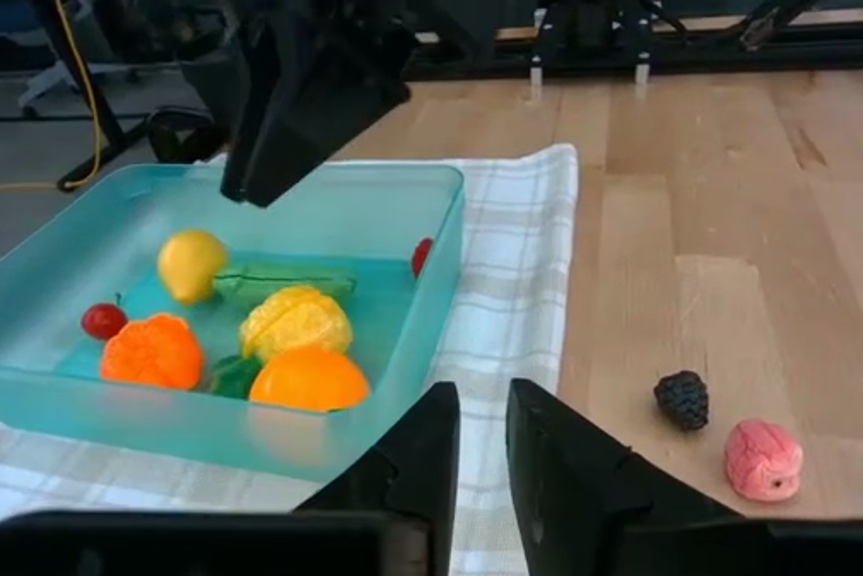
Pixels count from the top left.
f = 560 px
### I want to know the distance between the gripper fingertips and the yellow knobbly fruit located at (298, 318).
1) 11.8 cm
2) 18.9 cm
2

